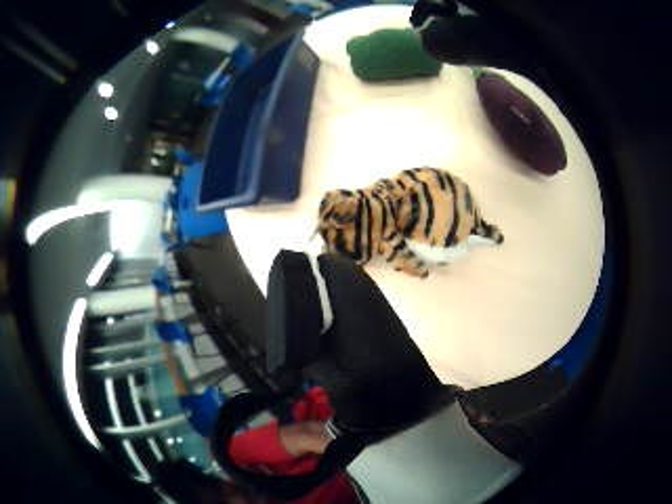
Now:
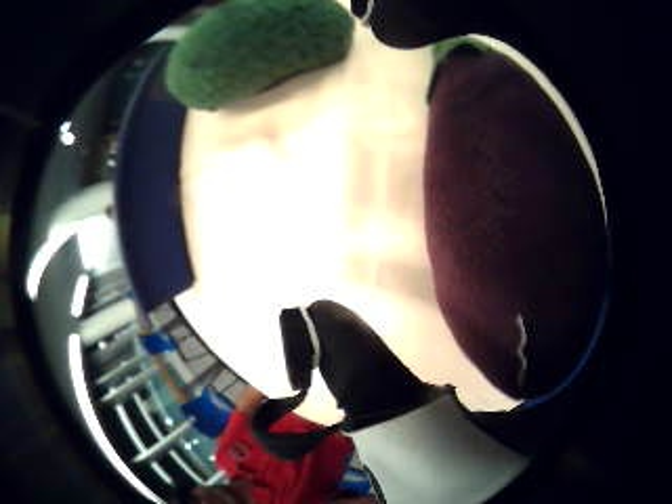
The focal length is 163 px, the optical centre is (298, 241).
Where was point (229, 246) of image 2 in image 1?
[366, 151]
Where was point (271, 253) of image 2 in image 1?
[407, 147]
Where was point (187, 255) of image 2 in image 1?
[305, 173]
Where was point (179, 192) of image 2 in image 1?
[310, 126]
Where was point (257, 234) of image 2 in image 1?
[395, 138]
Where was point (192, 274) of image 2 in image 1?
[303, 190]
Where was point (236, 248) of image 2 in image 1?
[373, 151]
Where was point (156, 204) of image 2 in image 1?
[297, 122]
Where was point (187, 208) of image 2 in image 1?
[316, 137]
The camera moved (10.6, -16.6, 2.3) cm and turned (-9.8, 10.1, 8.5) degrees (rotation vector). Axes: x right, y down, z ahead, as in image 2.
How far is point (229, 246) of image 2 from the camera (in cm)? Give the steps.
Same point in image 1: (366, 151)
Lens distortion: too large to triangulate
Depth by eye ≈ 15.4 cm
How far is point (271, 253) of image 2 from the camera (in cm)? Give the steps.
Same point in image 1: (407, 147)
Lens distortion: too large to triangulate
Depth by eye ≈ 12.9 cm
